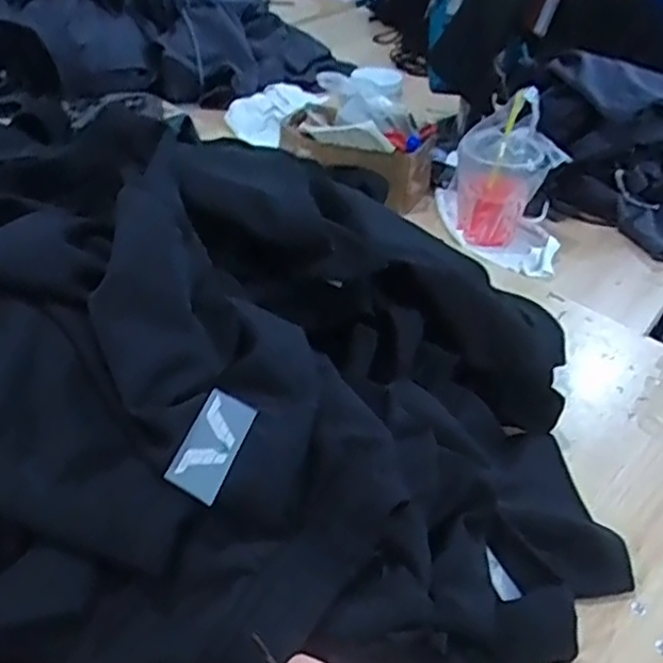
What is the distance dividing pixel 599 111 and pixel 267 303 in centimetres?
75.0

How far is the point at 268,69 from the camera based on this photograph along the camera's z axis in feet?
4.461

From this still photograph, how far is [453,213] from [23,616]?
0.877 metres

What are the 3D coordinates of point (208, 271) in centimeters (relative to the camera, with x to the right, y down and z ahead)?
(-7.3, -3.6, 41.3)

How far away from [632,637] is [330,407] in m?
0.313

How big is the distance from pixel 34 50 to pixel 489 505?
111.2 centimetres

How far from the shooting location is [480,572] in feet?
1.558

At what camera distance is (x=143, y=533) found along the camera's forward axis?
32.1 cm

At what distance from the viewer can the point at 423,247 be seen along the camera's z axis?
1.943 feet

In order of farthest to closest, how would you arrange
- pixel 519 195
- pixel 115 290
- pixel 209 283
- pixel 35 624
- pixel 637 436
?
pixel 519 195 → pixel 637 436 → pixel 209 283 → pixel 115 290 → pixel 35 624

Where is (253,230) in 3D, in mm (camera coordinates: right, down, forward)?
(-55, -71, 495)

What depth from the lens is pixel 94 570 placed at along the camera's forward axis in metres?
0.312

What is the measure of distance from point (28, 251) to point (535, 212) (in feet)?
2.919

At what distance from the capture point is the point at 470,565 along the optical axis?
46.9cm

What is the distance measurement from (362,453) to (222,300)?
12.1cm

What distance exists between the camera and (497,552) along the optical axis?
0.512 metres

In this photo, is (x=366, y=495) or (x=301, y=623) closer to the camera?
(x=301, y=623)

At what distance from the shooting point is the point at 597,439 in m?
0.658

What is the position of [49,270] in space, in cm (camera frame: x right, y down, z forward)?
(-14.6, -3.2, 36.1)

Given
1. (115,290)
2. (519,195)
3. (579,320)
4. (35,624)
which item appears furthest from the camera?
(519,195)

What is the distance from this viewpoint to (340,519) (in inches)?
14.26

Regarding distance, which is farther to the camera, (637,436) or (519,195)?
(519,195)

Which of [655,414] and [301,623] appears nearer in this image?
[301,623]
